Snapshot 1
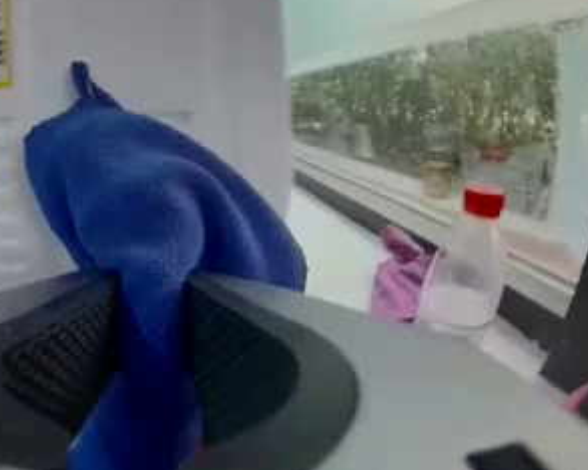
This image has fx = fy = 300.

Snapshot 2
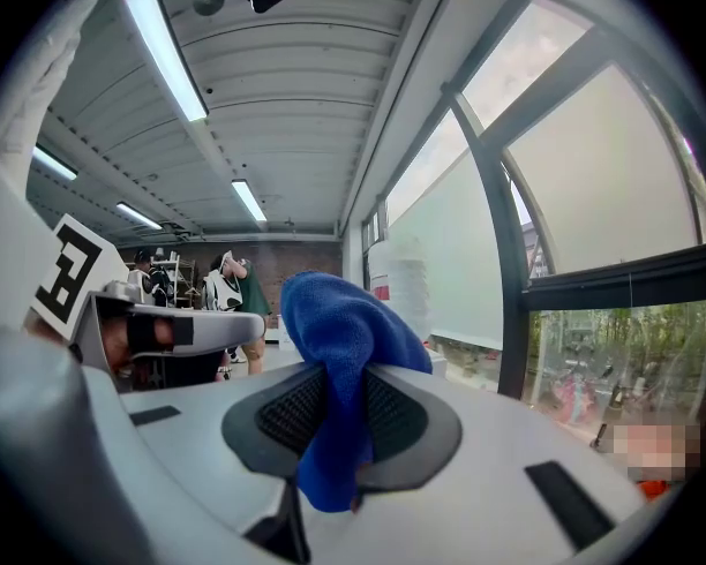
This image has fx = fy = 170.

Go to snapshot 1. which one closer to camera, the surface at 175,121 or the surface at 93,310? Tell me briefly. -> Looks like the surface at 93,310.
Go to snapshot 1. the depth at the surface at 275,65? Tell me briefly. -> The depth is 4.8 inches.
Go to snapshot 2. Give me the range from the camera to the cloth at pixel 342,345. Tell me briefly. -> Looks like 3.8 inches.
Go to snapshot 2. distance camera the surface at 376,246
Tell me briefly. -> Its depth is about 28.8 inches.
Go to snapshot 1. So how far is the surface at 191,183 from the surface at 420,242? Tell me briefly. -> That's roughly 22.8 inches.
